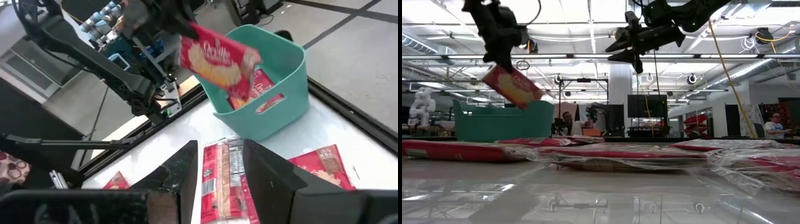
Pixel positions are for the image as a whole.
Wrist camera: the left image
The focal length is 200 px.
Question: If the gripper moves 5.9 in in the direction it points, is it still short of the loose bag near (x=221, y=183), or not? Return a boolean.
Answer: True

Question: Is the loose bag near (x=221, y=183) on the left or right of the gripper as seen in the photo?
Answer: right

